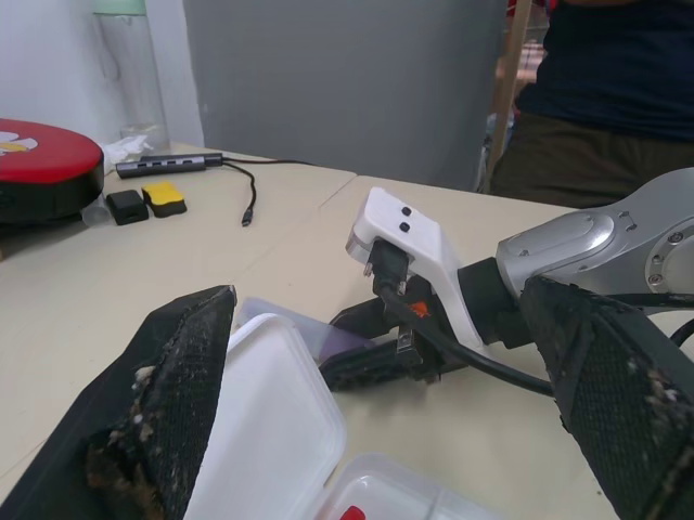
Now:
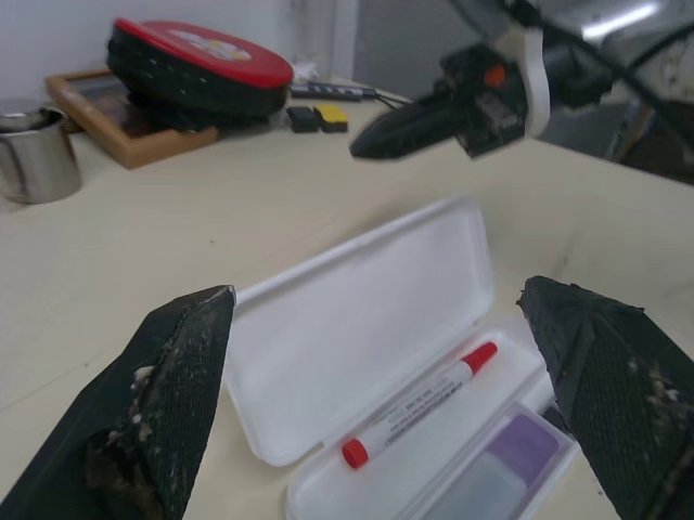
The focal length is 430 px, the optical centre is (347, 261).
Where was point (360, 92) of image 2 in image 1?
[202, 160]
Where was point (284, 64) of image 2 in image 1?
[90, 145]
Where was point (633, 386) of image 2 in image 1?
on the gripper
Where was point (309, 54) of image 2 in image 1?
[139, 126]
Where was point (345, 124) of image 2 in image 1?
[181, 202]
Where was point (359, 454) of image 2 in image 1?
out of view
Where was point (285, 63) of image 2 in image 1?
[92, 144]
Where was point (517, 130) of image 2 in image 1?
moved
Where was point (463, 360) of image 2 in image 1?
out of view
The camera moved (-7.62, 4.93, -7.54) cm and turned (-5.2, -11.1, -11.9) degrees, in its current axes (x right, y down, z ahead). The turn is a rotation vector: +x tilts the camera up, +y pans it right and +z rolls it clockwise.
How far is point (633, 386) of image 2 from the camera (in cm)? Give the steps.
In image 1: it moves with the camera, so can't triangulate
Depth ≈ 6.5 cm
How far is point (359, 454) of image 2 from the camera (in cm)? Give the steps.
In image 1: out of view, so can't triangulate
Depth ≈ 23.2 cm
